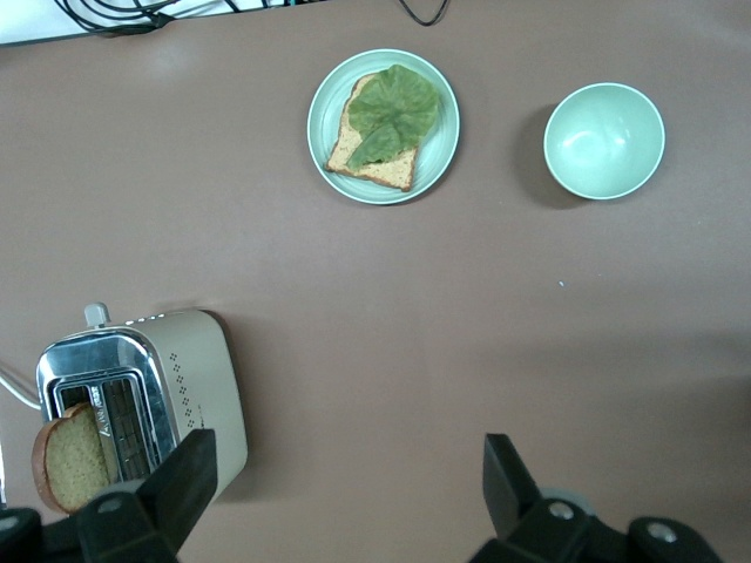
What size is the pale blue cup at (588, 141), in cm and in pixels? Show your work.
Actual size: about 13.4 cm
Edge pixels: (543, 141), (664, 141)
Size in pixels = 664 - 543 = 121 px
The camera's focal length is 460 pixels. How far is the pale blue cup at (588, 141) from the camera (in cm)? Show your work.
Depth = focal length * actual size / size in pixels = 460 * 13.4 / 121 = 50.9 cm
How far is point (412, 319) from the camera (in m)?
0.62
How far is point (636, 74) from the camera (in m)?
0.56
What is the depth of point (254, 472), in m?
0.66
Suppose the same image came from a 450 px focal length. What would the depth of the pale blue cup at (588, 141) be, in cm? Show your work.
Depth = focal length * actual size / size in pixels = 450 * 13.4 / 121 = 49.8 cm
